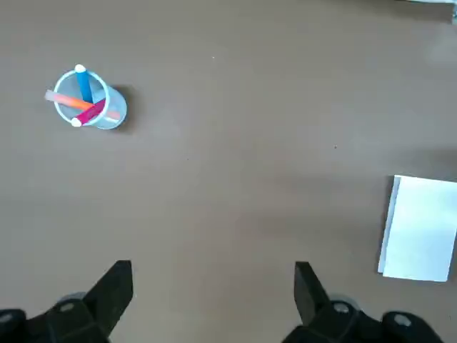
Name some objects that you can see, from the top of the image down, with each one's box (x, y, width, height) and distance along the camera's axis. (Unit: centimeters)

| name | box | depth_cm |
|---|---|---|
| blue marker | [74, 64, 20, 39] | 44.6 |
| light blue cup | [54, 70, 73, 59] | 47.2 |
| orange marker | [45, 90, 75, 30] | 44.8 |
| magenta marker | [71, 99, 34, 28] | 45.6 |
| white notebook | [378, 176, 79, 106] | 57.5 |

